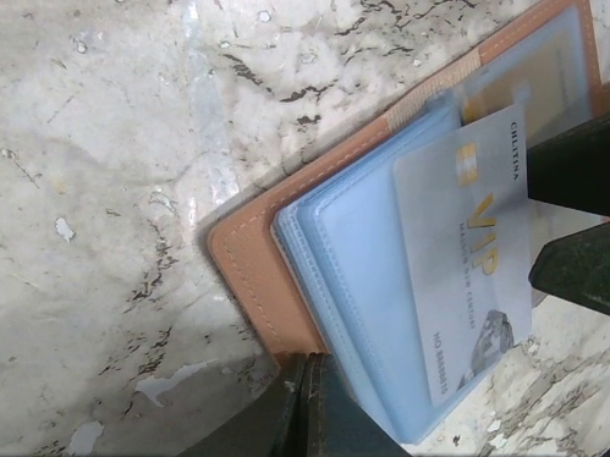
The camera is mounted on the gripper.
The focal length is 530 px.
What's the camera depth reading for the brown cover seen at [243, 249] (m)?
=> Roughly 0.130 meters from the viewpoint.
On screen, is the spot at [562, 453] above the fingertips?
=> No.
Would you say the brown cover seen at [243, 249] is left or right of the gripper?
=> Left, that's it.
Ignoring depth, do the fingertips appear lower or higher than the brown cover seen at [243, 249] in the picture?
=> In the picture, the fingertips appear lower than the brown cover seen at [243, 249].
